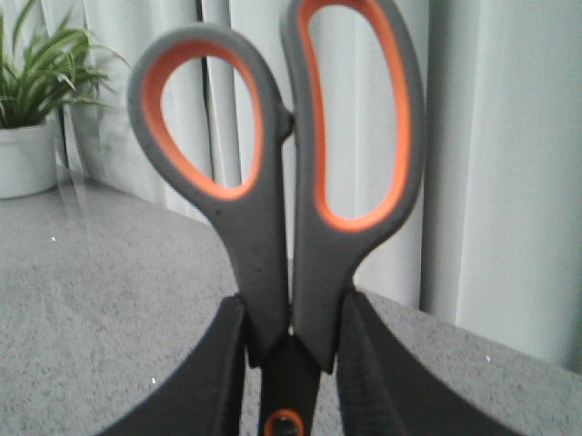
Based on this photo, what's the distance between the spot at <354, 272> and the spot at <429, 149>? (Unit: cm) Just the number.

33.2

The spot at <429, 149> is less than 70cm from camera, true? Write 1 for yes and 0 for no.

1

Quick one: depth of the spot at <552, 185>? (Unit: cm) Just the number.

33.8

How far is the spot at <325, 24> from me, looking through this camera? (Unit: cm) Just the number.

45.4

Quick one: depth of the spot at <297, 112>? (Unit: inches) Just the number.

4.5

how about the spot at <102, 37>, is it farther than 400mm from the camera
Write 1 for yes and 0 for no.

1

